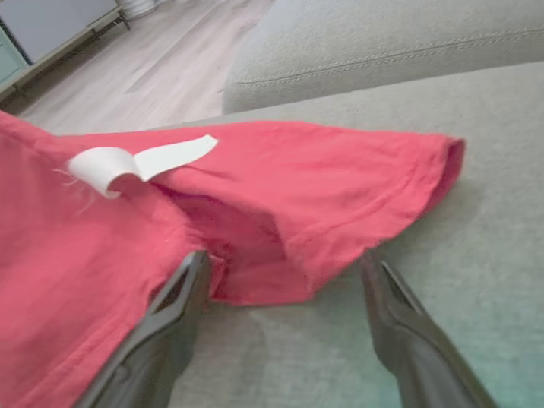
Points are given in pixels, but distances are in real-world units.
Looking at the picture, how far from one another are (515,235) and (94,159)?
0.533 feet

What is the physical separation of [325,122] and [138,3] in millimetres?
3244

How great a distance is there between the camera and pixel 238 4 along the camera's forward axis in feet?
7.506

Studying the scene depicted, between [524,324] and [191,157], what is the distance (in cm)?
14.0

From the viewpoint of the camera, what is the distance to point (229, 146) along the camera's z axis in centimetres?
18.4

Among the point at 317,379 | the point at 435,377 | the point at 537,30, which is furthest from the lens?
the point at 537,30

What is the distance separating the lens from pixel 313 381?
0.116 m

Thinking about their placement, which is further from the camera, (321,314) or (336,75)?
(336,75)

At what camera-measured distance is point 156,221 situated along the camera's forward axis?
0.484ft

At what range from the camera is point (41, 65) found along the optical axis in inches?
88.45

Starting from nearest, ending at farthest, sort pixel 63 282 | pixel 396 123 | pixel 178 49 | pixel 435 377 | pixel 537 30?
pixel 435 377 < pixel 63 282 < pixel 396 123 < pixel 537 30 < pixel 178 49

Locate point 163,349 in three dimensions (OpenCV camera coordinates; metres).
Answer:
(-0.022, 0.030, 0.076)

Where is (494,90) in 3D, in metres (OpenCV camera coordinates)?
(0.130, -0.066, 0.219)

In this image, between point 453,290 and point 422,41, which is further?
point 422,41

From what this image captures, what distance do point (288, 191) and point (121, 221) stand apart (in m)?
0.070

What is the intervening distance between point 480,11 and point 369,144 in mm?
307

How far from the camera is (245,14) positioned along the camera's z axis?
6.780 feet

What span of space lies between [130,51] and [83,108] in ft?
2.353

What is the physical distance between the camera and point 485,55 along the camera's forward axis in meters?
0.360

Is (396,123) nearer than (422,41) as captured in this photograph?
Yes

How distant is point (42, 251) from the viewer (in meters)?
0.164

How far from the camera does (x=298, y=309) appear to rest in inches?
5.38

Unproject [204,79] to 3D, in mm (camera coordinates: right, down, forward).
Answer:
(-268, -491, 1522)
